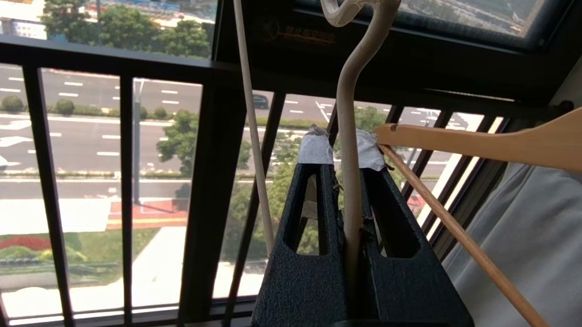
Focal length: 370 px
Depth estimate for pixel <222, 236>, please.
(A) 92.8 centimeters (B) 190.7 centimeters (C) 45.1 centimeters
(A)
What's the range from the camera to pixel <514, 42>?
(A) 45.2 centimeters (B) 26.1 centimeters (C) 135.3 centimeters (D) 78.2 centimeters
(D)
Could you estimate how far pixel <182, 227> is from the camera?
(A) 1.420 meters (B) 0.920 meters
(B)
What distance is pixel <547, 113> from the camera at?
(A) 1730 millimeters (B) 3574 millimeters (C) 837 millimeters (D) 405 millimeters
(C)
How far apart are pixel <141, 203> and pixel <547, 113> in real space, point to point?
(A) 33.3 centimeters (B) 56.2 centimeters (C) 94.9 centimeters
(C)
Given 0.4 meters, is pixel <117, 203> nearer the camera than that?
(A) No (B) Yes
(A)
